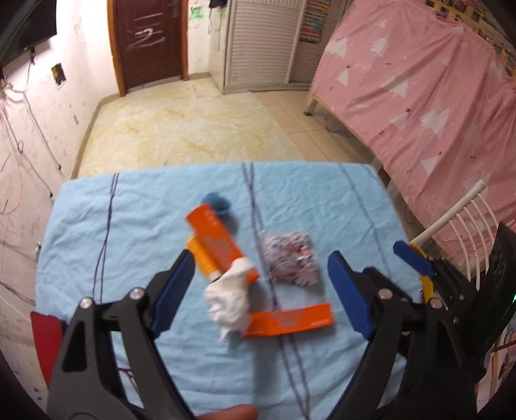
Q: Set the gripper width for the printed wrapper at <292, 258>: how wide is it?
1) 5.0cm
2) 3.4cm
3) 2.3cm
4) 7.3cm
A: 1) 5.0cm
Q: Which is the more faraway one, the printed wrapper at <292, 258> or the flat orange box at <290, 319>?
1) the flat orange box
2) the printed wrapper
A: 2) the printed wrapper
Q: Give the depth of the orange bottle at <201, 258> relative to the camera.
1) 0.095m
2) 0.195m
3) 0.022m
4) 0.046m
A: 2) 0.195m
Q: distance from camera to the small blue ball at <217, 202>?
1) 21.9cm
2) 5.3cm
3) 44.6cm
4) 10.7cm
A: 1) 21.9cm
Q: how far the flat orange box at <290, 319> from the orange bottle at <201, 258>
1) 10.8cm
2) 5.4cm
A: 1) 10.8cm
